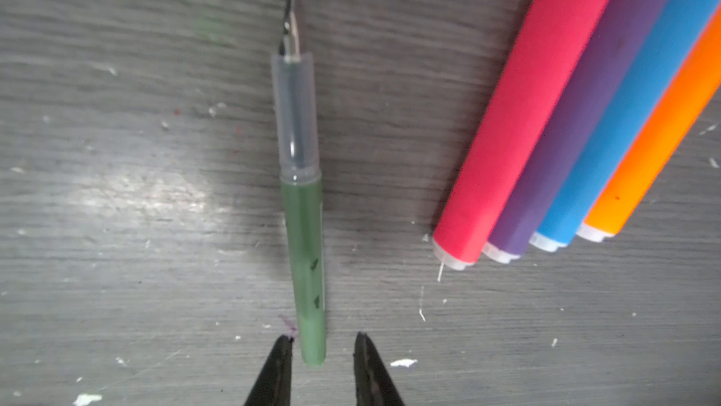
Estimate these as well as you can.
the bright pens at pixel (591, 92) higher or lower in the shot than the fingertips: higher
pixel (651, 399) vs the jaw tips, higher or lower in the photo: lower
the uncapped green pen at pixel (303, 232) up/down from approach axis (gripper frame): up: 3.3 centimetres
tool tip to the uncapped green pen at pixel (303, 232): 3.6 centimetres
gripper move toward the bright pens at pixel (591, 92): right: 7.0 centimetres, then up: 7.1 centimetres, then forward: 1.7 centimetres
